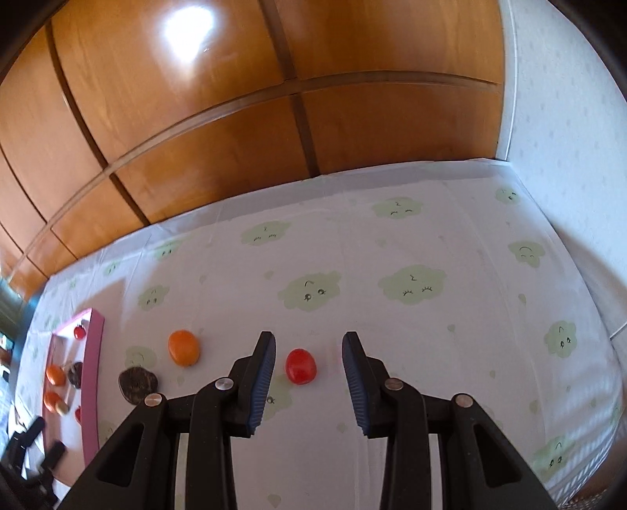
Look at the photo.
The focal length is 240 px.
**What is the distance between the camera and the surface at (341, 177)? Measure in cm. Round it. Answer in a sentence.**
The camera sees the surface at (341, 177) at a depth of 37 cm.

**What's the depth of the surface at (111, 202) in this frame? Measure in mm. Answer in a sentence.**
Relative to the camera, the surface at (111, 202) sits at a depth of 384 mm.

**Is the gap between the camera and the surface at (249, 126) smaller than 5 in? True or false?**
false

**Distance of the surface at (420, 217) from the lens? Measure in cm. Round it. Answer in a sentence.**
The depth of the surface at (420, 217) is 28 cm.

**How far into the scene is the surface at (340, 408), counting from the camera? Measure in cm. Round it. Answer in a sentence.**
The surface at (340, 408) is at a depth of 18 cm.

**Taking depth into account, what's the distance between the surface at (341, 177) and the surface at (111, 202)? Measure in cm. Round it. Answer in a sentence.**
The 3D distance between the surface at (341, 177) and the surface at (111, 202) comes to 49 cm.

